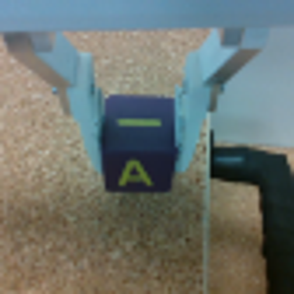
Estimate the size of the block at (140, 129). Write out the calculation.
Real span ≈ 5.5 cm
Endpoints: (140, 96), (140, 190)
Apparent span = 190 - 96 = 94 px
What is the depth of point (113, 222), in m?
0.20
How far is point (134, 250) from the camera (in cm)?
19.3
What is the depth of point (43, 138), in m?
0.25
